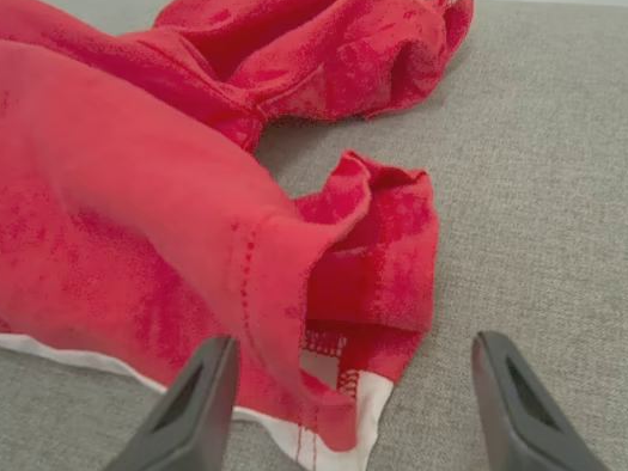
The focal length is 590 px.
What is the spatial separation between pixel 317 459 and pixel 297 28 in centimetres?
16.1

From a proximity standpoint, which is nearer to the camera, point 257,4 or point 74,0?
point 257,4

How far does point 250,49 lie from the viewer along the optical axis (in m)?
0.22

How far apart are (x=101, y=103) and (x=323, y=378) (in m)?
0.09

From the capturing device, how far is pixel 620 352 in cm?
14.8

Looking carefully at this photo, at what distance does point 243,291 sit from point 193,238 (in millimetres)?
18

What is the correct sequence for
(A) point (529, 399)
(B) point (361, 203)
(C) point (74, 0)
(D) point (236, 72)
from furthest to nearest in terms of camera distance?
(C) point (74, 0), (D) point (236, 72), (B) point (361, 203), (A) point (529, 399)

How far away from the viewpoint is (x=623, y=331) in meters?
0.15

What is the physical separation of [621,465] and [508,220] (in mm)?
88

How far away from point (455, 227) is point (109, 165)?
0.10 metres

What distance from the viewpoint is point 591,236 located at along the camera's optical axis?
7.11 inches

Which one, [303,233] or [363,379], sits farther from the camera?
[363,379]

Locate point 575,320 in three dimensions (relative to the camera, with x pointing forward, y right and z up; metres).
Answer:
(0.158, 0.074, -0.024)

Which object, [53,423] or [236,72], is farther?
[236,72]

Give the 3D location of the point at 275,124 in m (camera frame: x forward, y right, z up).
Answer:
(0.251, -0.015, 0.044)

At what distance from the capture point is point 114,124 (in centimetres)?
15.6

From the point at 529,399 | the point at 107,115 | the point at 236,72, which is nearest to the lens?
the point at 529,399

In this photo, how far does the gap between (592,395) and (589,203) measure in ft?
0.25

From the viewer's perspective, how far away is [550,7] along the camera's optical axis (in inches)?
13.29

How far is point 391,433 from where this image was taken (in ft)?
0.47

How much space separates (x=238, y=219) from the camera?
4.76 inches

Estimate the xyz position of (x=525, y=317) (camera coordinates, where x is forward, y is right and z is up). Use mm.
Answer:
(161, 60, -23)

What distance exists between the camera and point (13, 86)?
179 millimetres
